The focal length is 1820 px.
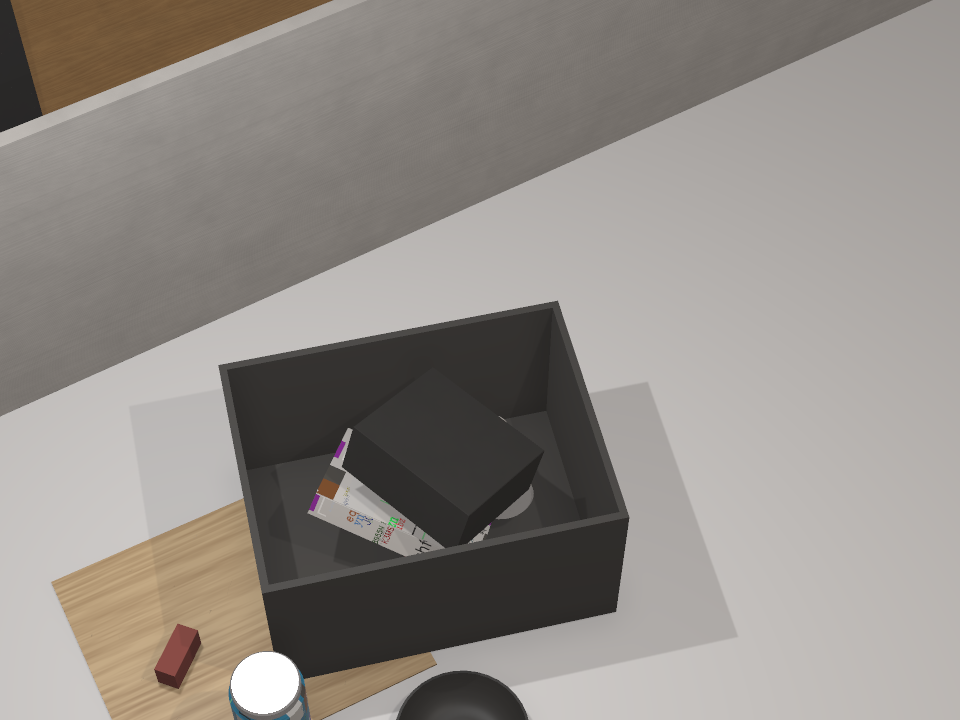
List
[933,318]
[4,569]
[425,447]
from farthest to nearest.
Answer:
1. [933,318]
2. [4,569]
3. [425,447]

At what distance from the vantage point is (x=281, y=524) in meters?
2.20

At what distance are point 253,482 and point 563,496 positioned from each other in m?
0.38

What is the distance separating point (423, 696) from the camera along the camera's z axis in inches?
80.76

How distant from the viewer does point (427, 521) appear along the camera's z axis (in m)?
2.01

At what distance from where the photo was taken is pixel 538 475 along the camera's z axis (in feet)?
7.34

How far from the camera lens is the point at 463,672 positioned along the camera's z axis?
80.98 inches

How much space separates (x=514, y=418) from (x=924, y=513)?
0.52 meters

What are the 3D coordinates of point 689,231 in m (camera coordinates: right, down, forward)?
(0.285, -0.175, 2.470)

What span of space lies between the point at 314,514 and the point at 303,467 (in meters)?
0.17

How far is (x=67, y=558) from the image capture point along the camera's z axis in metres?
2.17

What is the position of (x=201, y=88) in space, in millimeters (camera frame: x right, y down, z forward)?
(-325, -317, 2118)

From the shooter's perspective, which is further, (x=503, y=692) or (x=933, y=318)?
(x=933, y=318)

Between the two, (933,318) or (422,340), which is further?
(933,318)

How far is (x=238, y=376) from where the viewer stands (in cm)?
207.9

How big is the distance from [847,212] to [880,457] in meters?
0.40

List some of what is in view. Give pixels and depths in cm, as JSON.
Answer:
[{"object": "block", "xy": [177, 656], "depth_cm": 206.2}]

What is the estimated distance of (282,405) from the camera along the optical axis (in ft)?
7.04
